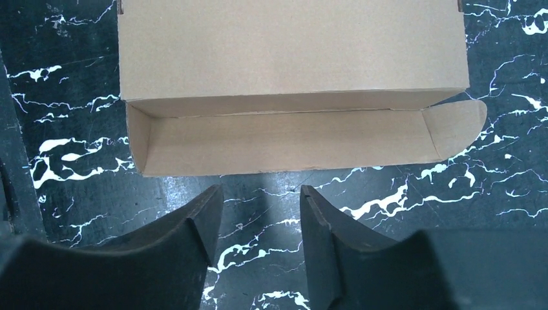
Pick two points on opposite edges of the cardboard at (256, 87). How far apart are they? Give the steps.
Actual size ≈ 25.4 cm
Edge pixels: (121, 87), (465, 87)
Size in pixels = 465 - 121 = 344 px
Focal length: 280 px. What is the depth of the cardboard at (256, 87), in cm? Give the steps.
Distance = focal length * actual size / size in pixels = 280 * 25.4 / 344 = 20.7 cm
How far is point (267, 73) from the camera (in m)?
0.200
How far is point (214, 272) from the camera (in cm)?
25.2
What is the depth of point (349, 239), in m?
0.074
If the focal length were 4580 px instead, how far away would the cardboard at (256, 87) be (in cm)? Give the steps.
Distance = focal length * actual size / size in pixels = 4580 * 25.4 / 344 = 338.2 cm
